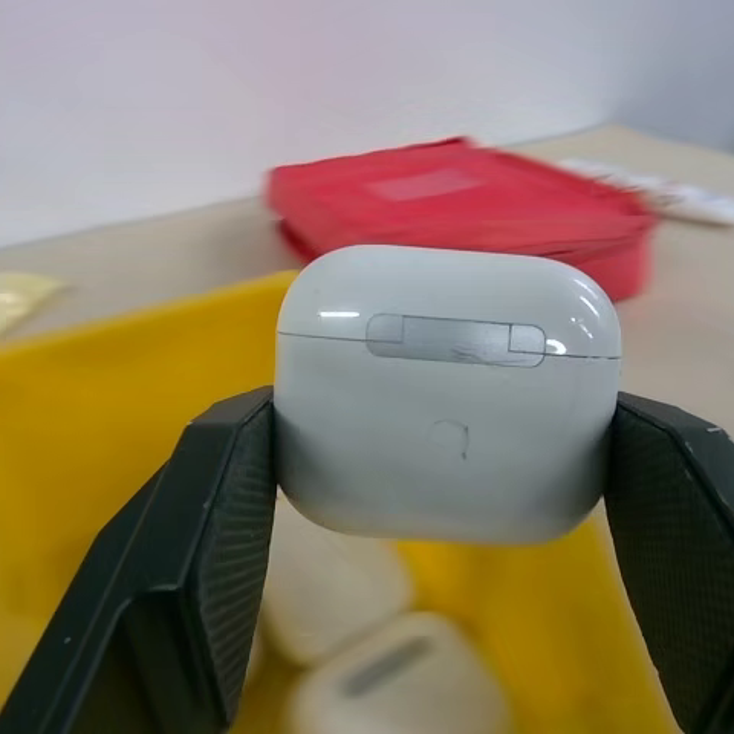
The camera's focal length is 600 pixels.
| gripper opening for the white case at pixel x=447, y=395 | 5.0 centimeters. |
